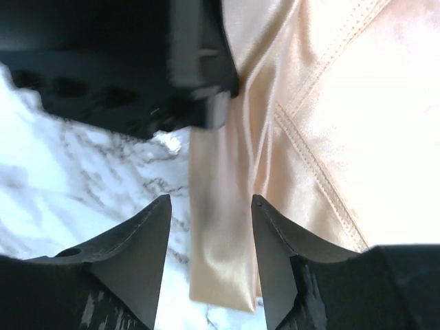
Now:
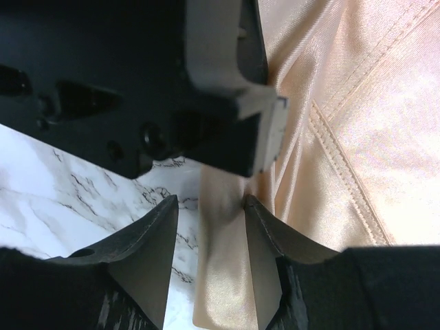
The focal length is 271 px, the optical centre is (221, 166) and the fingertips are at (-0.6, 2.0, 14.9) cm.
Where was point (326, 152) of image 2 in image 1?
[292, 142]
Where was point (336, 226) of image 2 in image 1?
[306, 203]
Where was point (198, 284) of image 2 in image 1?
[193, 266]
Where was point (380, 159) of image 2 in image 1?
[337, 146]
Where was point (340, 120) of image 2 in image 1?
[302, 116]
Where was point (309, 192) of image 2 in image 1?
[280, 176]
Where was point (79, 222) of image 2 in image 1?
[88, 213]
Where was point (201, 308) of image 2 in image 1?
[198, 286]
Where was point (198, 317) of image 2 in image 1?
[194, 293]
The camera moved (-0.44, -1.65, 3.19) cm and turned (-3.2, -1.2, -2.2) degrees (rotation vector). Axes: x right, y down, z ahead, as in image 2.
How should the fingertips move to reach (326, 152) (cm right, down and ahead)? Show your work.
Same point in image 1: (292, 142)
Lens distortion: small
With the camera's turn undone = (292, 142) rotated by (3.2, 1.2, 2.2) degrees = (300, 129)
Parallax in x = 300 − 326 = -26 px
Pixels from centre = 300 − 221 = 79 px
Depth = (focal length × move right − pixels from centre × move ahead) ÷ parallax = (271 × (-0.44) − 79 × 3.19) ÷ (-26) = (-119.24 − 252.01) ÷ (-26) = -371.25 ÷ (-26) = 14.3 cm
Right of the camera = (x − centre x) × depth ÷ focal length = (326 − 221) × 14.3 ÷ 271 = 5.5 cm
Down from the camera = (y − centre y) × depth ÷ focal length = (152 − 166) × 14.3 ÷ 271 = -0.7 cm
From the fingertips = (right, down, depth) − fingertips = (5.5, -0.7, 14.3) − (-0.6, 2.0, 14.9) = (6.1, -2.7, -0.6) cm
If I closed now, would that point be between the fingertips? no
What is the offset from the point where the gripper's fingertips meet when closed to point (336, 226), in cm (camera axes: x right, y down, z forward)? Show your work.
Same point in image 1: (306, 203)
Lens distortion: small
With the camera's turn undone = (306, 203) rotated by (3.2, 1.2, 2.2) degrees = (311, 191)
Parallax in y = 191 − 226 = -35 px
Pixels from centre = 191 − 166 = 25 px
Depth = (focal length × move down − pixels from centre × move ahead) ÷ parallax = (271 × (-1.65) − 25 × 3.19) ÷ (-35) = (-447.15 − 79.75) ÷ (-35) = -526.9 ÷ (-35) = 15.1 cm
Right of the camera = (x − centre x) × depth ÷ focal length = (336 − 221) × 15.1 ÷ 271 = 6.4 cm
Down from the camera = (y − centre y) × depth ÷ focal length = (226 − 166) × 15.1 ÷ 271 = 3.3 cm
From the fingertips = (right, down, depth) − fingertips = (6.4, 3.3, 15.1) − (-0.6, 2.0, 14.9) = (7.0, 1.3, 0.2) cm
If I closed now, would that point be between the fingertips? no
